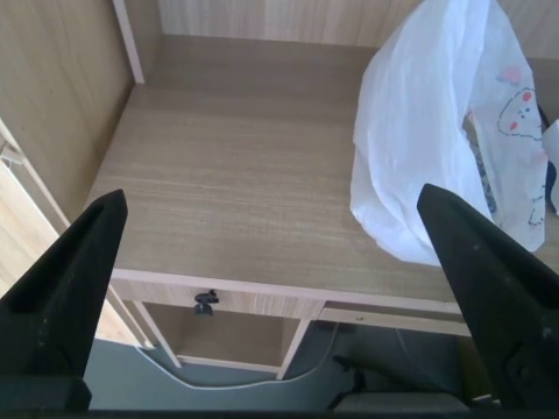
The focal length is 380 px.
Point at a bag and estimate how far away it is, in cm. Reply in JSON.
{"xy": [445, 128], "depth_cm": 34.9}
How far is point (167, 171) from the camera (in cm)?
49.9
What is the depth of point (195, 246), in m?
0.437
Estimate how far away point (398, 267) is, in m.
0.425
